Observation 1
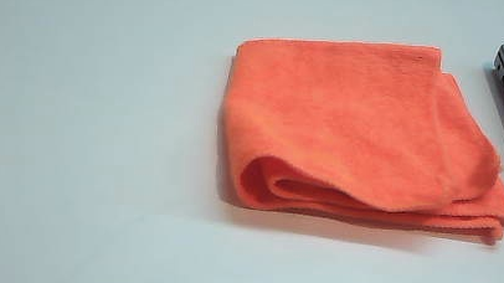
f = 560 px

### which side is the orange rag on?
right

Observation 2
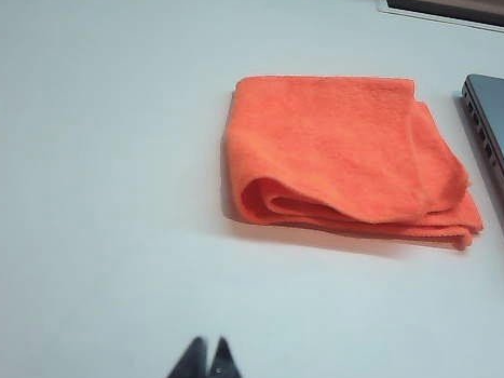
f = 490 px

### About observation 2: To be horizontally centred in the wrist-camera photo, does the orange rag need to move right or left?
left

